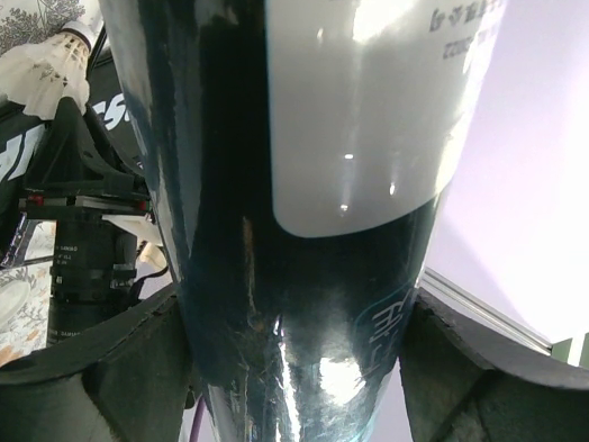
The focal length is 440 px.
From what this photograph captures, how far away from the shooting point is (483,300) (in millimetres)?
1069

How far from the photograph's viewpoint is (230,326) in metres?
0.095

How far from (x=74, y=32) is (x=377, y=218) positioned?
39.3cm

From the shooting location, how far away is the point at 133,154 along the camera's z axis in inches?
23.14

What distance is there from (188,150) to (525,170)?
30.05 inches

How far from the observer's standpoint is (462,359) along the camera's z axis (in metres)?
0.080

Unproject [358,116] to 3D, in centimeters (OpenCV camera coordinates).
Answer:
(0.9, -1.5, 6.5)

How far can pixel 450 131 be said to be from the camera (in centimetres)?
7.5

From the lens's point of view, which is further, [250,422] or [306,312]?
[250,422]

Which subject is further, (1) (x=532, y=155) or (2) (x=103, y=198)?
(1) (x=532, y=155)

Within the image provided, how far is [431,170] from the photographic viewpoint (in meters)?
0.078

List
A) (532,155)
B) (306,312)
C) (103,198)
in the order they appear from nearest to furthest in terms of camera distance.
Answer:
(306,312) < (103,198) < (532,155)

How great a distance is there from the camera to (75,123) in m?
0.336

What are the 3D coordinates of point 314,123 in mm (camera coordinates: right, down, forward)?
(3, -14, 64)

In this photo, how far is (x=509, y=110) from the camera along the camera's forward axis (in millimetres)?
649

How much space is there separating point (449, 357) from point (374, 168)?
0.043 m

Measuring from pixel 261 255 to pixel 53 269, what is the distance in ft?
0.941

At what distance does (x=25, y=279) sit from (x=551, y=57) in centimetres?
72.6

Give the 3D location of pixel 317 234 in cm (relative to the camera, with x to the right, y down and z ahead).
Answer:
(0.4, 0.2, 7.7)

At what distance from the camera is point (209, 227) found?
79 millimetres

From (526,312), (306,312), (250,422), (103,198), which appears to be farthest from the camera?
(526,312)

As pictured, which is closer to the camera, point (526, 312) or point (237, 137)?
point (237, 137)

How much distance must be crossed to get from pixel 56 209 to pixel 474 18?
309 millimetres
